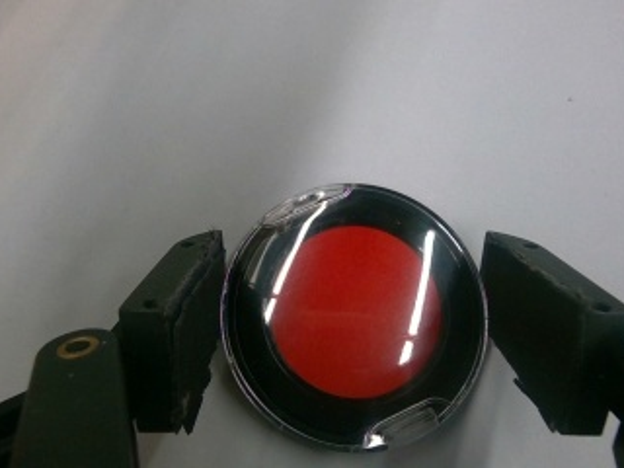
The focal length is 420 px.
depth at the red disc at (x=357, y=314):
0.09m
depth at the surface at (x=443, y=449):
0.10m
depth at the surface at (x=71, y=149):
0.12m
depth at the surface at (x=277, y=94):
0.13m
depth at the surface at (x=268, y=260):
0.09m
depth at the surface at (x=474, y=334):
0.08m
